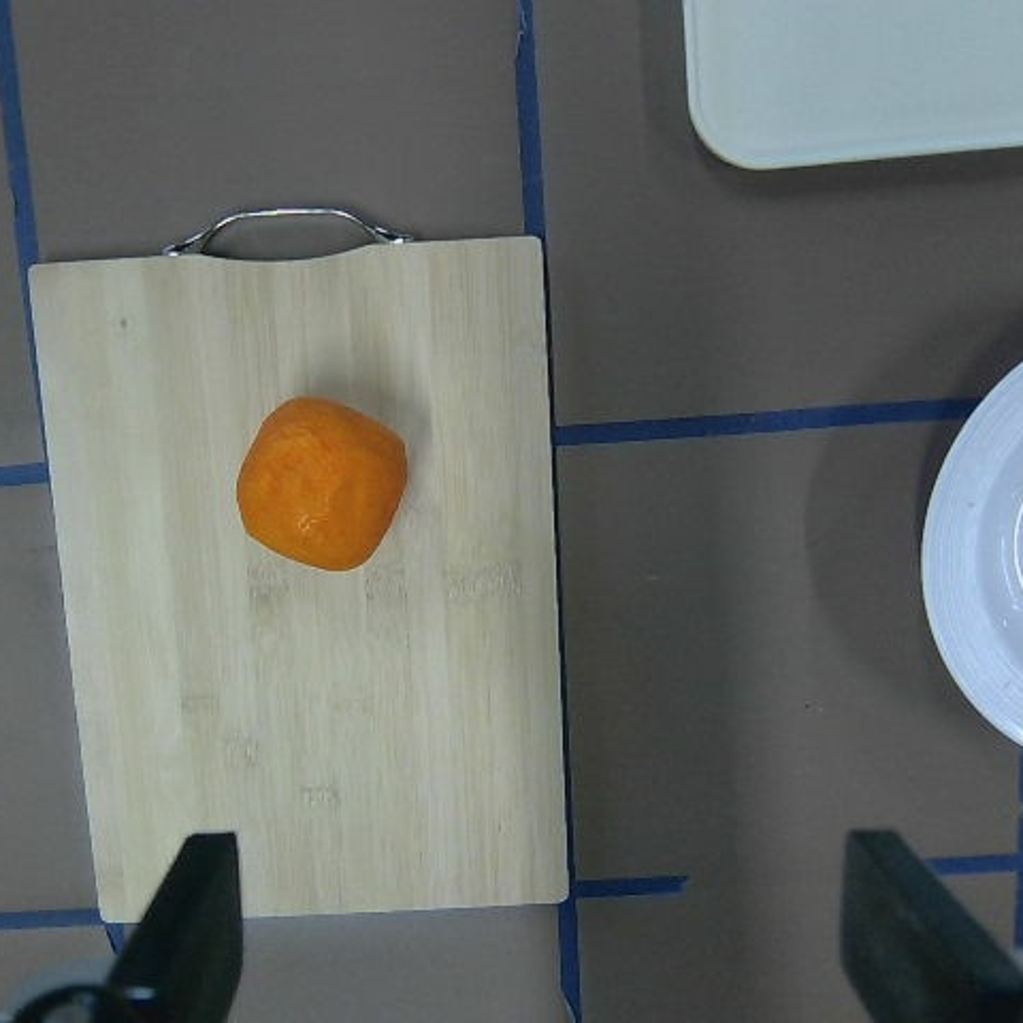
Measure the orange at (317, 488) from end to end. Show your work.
Actual size ≈ 6.9 cm
Endpoints: (285, 554), (357, 411)
Size in the image = √((357 − 285)² + (554 − 411)²) = 160 px
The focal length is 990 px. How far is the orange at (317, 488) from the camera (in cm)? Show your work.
Distance = focal length × actual size / size in the image = 990 × 6.9 / 160 = 42.7 cm
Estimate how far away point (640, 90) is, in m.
0.456
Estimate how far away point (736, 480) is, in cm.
48.4
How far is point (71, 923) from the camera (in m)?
0.523
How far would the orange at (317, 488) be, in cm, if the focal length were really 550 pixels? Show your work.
Distance = focal length × actual size / size in the image = 550 × 6.9 / 160 = 23.7 cm
